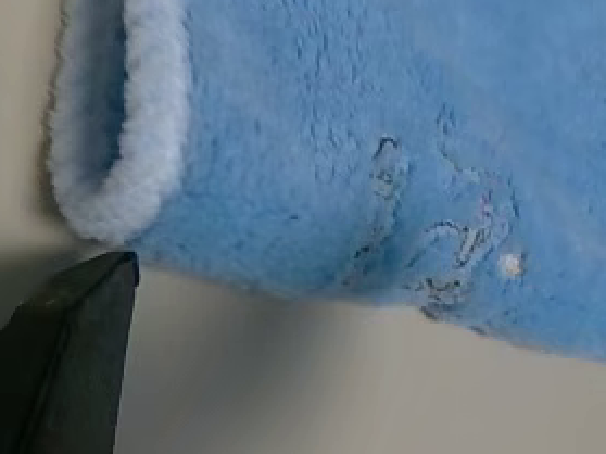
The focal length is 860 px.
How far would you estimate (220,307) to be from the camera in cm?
14.9

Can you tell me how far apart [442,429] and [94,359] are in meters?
0.098

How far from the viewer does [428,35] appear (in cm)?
17.5

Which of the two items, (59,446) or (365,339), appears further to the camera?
(365,339)

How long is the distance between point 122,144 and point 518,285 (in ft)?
0.316

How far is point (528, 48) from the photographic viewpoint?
203mm

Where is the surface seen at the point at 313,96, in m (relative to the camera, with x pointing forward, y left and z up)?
(0.148, -0.002, 0.023)

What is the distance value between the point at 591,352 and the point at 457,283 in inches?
2.44

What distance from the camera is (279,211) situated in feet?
0.461

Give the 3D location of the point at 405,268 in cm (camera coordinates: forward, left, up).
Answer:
(16.3, -1.9, -0.8)

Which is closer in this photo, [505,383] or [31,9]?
[31,9]

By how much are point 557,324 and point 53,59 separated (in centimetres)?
12.5

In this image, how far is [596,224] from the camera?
212 millimetres

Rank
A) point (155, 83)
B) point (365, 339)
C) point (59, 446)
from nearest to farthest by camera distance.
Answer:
point (59, 446), point (155, 83), point (365, 339)

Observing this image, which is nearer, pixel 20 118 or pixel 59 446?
pixel 59 446

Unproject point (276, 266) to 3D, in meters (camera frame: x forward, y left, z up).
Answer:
(0.146, 0.004, -0.007)

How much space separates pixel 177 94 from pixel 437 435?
0.094m

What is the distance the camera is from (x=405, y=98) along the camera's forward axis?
165 millimetres

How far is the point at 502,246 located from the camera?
179 mm

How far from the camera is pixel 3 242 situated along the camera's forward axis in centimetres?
12.8

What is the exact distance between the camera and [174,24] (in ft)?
0.416

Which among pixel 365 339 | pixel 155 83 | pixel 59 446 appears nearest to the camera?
pixel 59 446

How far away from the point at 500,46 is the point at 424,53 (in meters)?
0.029
